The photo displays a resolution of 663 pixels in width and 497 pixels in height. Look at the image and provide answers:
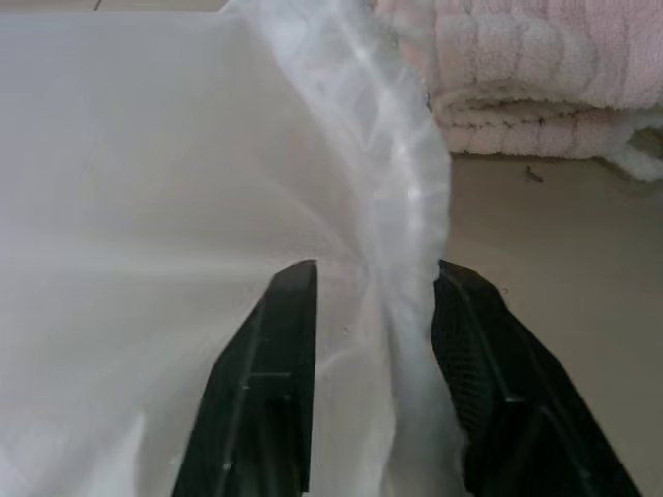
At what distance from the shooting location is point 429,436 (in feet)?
0.22

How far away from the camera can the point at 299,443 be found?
0.06 meters

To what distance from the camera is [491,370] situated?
0.06m

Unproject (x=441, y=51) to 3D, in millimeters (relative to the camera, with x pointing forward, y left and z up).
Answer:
(126, -34, 62)

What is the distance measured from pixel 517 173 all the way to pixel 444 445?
0.12 metres

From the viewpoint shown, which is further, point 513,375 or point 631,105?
point 631,105

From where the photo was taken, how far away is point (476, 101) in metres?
0.14

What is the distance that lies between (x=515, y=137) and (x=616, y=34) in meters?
0.04

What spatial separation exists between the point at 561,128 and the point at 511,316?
0.11 meters

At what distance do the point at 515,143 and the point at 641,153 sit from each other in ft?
0.16

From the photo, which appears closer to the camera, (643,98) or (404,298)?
(404,298)

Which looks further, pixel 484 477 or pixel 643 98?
pixel 643 98

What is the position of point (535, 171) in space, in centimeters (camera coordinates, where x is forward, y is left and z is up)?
(15.3, -7.7, 3.0)

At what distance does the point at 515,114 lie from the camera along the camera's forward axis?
5.74 inches

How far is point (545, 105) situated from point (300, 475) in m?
0.14

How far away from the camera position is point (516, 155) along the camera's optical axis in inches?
6.14

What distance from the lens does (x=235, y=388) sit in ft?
0.20

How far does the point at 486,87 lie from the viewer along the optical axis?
130 millimetres

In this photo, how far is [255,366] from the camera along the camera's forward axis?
63 millimetres

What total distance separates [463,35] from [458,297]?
92mm

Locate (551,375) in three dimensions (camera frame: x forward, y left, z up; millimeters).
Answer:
(62, -34, -19)
